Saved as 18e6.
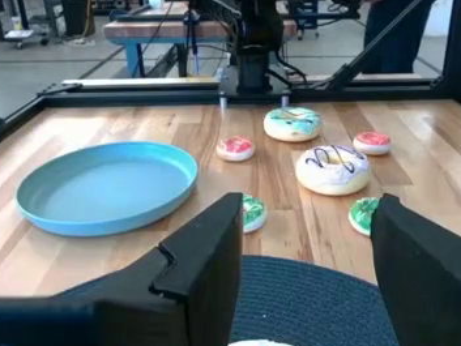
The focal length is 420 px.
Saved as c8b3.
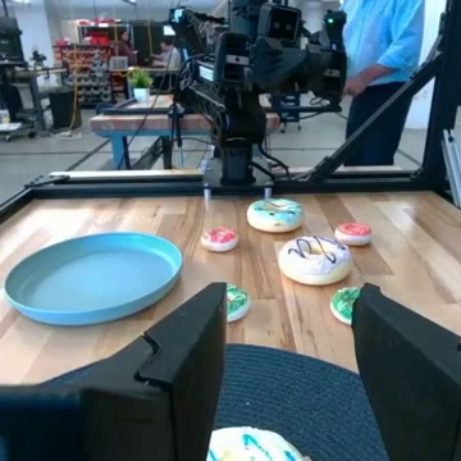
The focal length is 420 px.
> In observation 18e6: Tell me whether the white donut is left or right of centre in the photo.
right
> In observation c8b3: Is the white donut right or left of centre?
right
